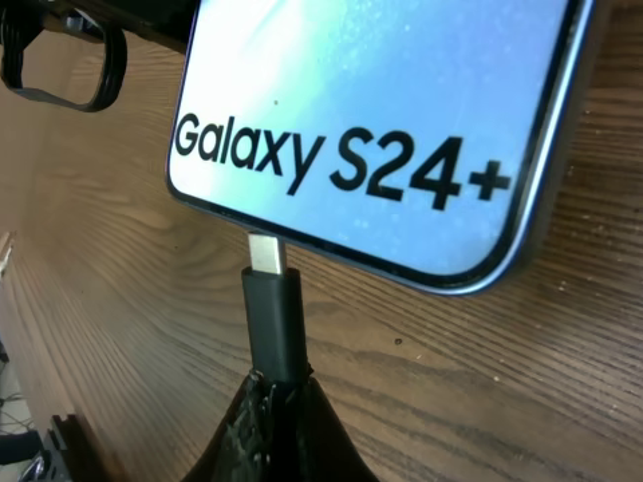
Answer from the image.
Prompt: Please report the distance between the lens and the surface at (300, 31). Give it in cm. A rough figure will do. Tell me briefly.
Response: Along the camera's viewing axis, the surface at (300, 31) is 7 centimetres out.

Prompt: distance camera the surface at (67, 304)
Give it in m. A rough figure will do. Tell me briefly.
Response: The surface at (67, 304) sits 0.47 metres from the camera.

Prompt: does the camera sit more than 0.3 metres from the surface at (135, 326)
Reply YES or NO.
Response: YES

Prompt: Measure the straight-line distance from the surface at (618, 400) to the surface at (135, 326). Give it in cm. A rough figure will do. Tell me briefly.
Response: The surface at (135, 326) lies at a distance from the surface at (618, 400) of about 33 centimetres.

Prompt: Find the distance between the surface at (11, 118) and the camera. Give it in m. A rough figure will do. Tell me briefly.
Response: In camera coordinates, the surface at (11, 118) has a depth of 0.64 metres.

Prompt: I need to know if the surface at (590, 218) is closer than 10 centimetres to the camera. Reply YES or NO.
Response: NO

